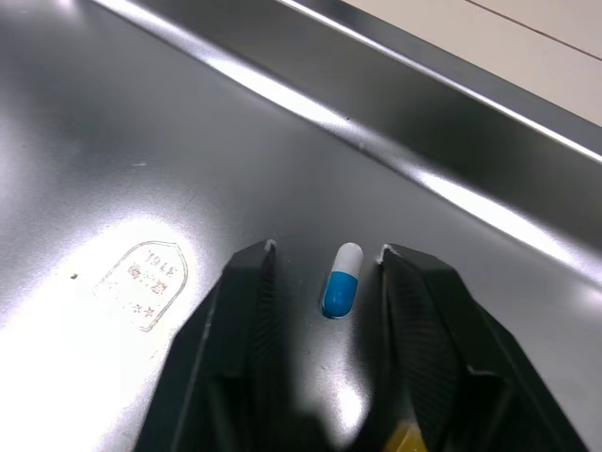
Calculate the distance from point column 325, row 399 to the glossy blue-white capsule near column 340, row 279. Round it.
about 0.03m
Could you estimate how far the glossy blue-white capsule near column 340, row 279 is from the camera? Round it.
about 0.10m
For this image, determine the depth of point column 581, row 241. Round it.
about 0.11m
Find the depth of point column 380, row 411. Round it.
about 0.09m
What distance is point column 514, row 35 from the camera at? Round it.
about 0.15m
Where along the depth axis is point column 329, row 81, counting from the camera? Round it.
about 0.12m
